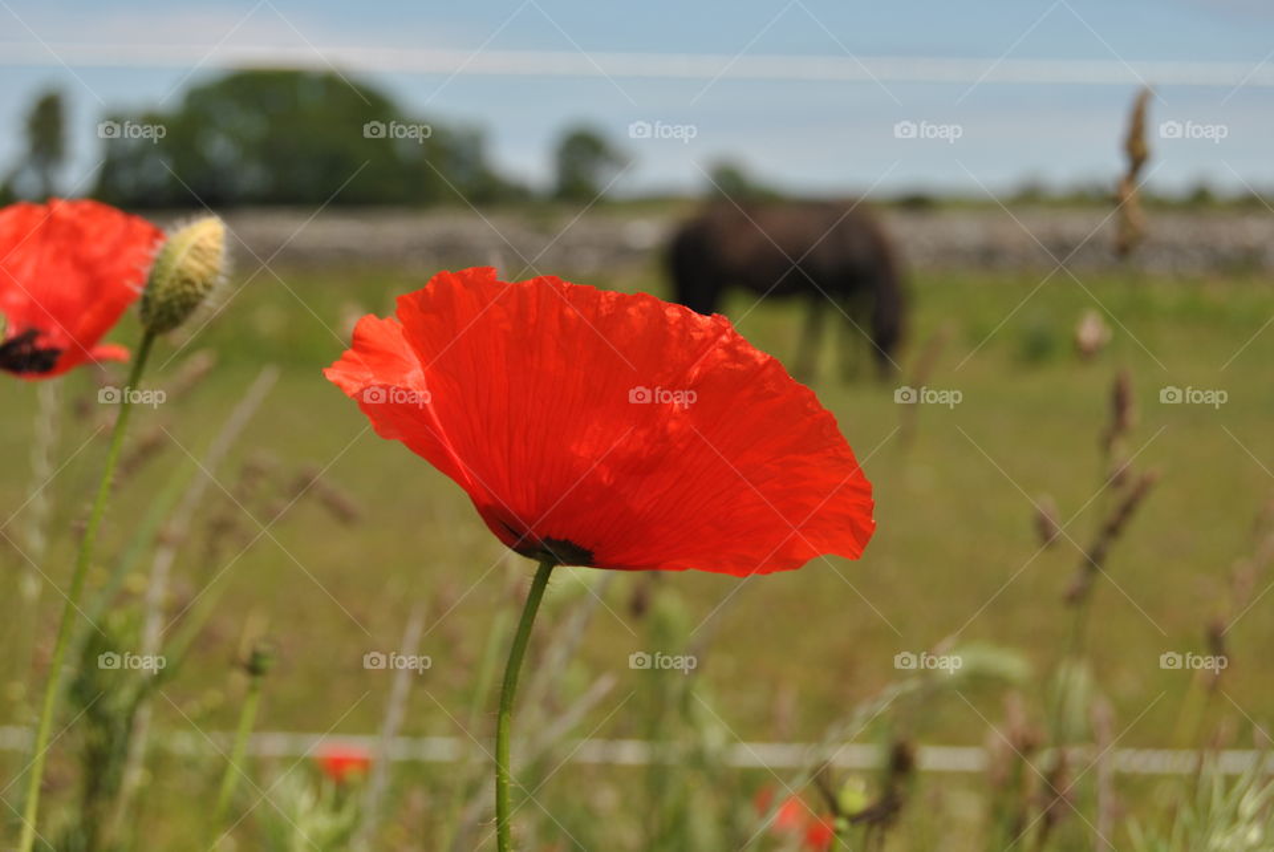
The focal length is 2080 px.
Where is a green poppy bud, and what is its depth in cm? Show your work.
Location: (183, 274)
Endpoints: (150, 331), (216, 218)
Span in pixels = √((216 − 150)² + (331 − 218)²) = 131 px
True span ≈ 1.9 cm
Depth = focal length × true span / span in pixels = 2080 × 1.9 / 131 = 30.2 cm
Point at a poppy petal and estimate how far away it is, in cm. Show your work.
Location: (609, 427)
Endpoints: (354, 340), (872, 523)
Span in pixels = √((872 − 354)² + (523 − 340)²) = 549 px
True span ≈ 7.6 cm
Depth = focal length × true span / span in pixels = 2080 × 7.6 / 549 = 28.8 cm
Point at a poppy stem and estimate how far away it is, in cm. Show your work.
Location: (508, 704)
Endpoints: (500, 850), (543, 560)
Span in pixels = √((543 − 500)² + (850 − 560)²) = 293 px
True span ≈ 3.9 cm
Depth = focal length × true span / span in pixels = 2080 × 3.9 / 293 = 27.7 cm
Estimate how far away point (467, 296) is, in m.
0.289
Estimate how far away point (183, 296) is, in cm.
30.0
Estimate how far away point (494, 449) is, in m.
0.289
